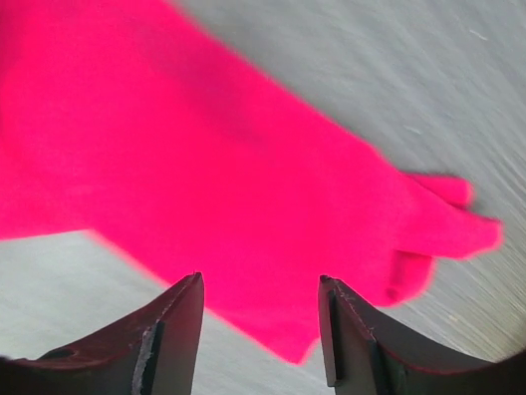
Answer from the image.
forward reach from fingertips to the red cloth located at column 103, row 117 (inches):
3.0
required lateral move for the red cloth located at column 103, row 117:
left
